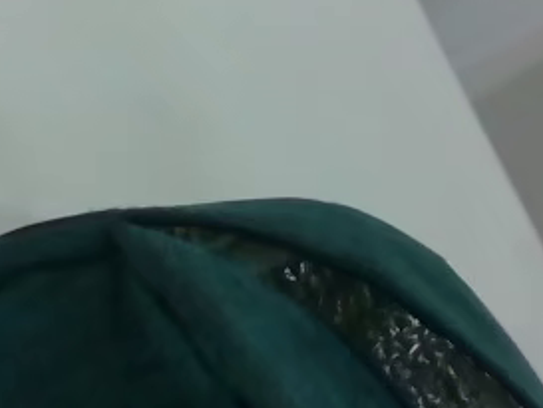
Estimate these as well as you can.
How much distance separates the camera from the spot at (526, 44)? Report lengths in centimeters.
Roughly 149.8 cm.
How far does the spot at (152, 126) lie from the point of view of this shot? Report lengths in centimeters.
Roughly 54.8 cm.
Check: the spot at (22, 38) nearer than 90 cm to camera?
Yes.
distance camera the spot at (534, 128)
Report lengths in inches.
Roughly 66.7 in.
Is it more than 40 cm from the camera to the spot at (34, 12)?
Yes.
